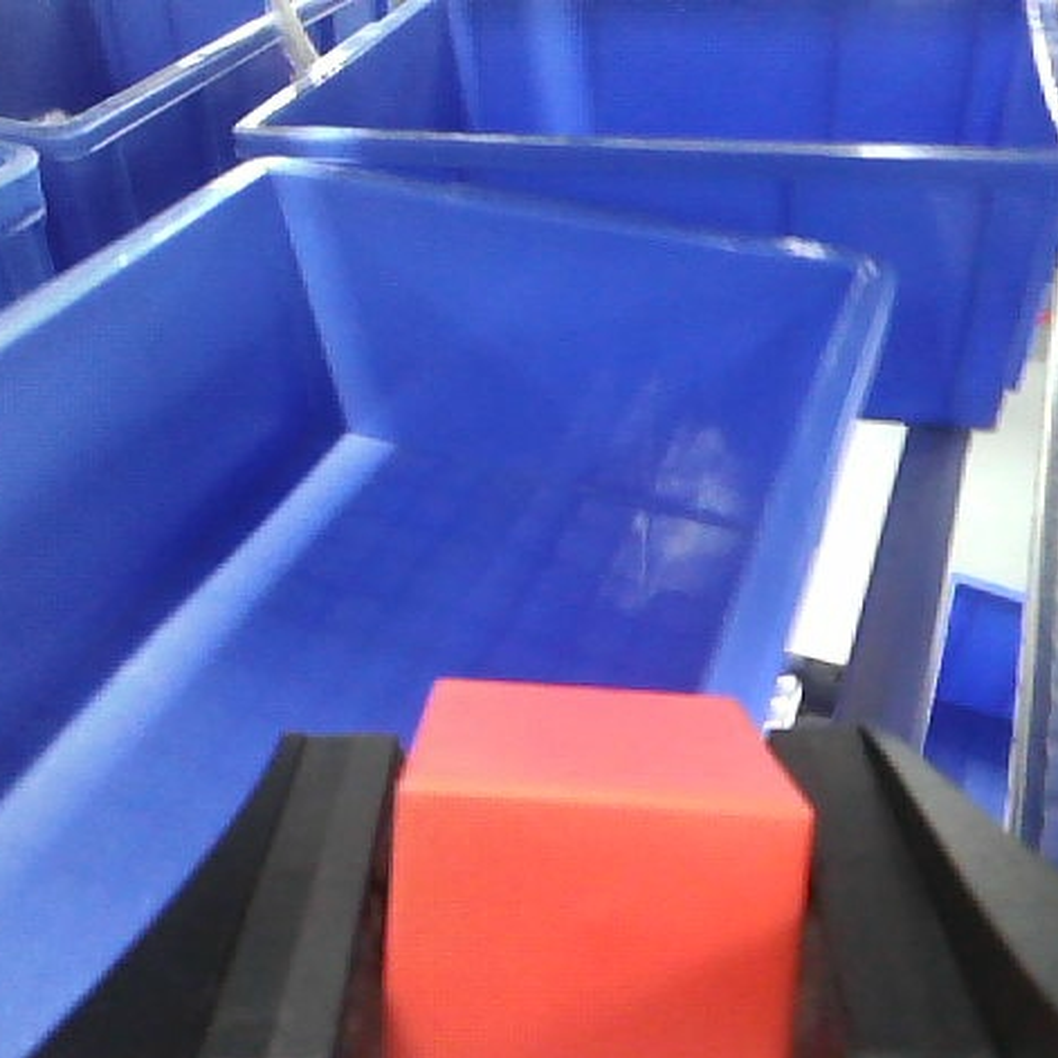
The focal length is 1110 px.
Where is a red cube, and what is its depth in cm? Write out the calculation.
Location: (598, 888)
Endpoints: (391, 879), (807, 879)
Size in the image = 807 - 391 = 416 px
Actual size ~ 3.4 cm
Distance = focal length * actual size / size in the image = 1110 * 3.4 / 416 = 9.1 cm
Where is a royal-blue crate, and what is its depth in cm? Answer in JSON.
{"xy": [131, 677], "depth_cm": 54.5}
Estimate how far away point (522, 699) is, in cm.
11.3
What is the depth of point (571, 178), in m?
0.61
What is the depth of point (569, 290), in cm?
59.6
